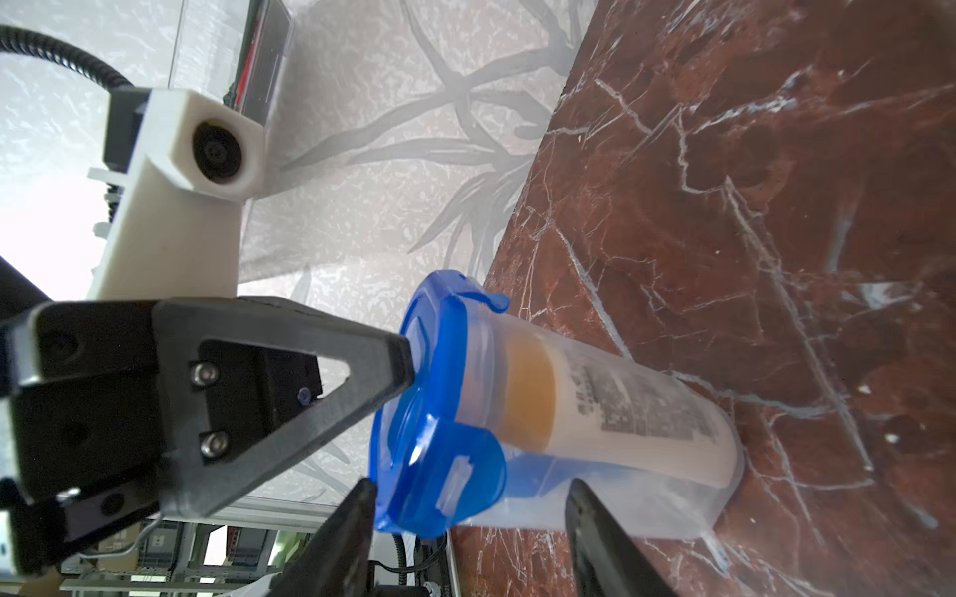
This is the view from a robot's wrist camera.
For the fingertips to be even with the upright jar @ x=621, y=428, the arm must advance 2.7 centimetres.
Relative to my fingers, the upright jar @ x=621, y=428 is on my right.
